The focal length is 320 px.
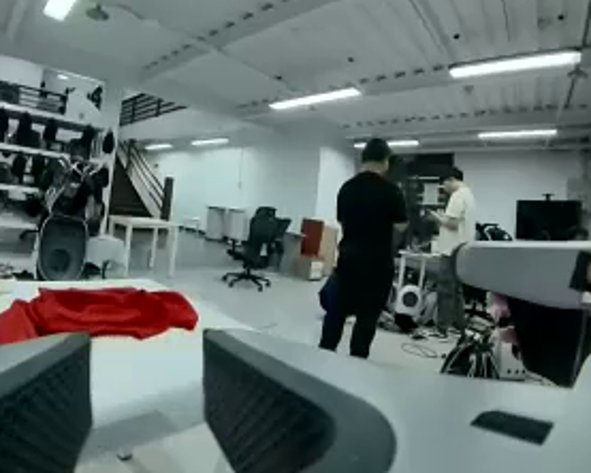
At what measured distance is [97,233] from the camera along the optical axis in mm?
2590

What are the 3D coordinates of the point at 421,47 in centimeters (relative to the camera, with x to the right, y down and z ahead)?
(148.7, -190.8, 327.7)

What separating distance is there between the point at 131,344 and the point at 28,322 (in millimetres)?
221

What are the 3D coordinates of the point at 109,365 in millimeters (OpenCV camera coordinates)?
(-319, 257, 524)

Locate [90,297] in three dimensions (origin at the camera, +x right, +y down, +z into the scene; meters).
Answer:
(-0.481, 0.171, 0.683)

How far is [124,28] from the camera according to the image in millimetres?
2596

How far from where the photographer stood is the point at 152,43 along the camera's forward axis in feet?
9.873

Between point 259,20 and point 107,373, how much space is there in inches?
120.21

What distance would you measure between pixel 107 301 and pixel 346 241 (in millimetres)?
1805

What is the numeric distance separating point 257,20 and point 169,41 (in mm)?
1149

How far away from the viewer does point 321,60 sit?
362.7 centimetres

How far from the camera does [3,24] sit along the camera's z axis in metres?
1.963

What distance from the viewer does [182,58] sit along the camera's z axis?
3.234 meters

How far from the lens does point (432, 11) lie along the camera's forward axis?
2.644 meters

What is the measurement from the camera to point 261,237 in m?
4.386

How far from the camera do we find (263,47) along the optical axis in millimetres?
3264
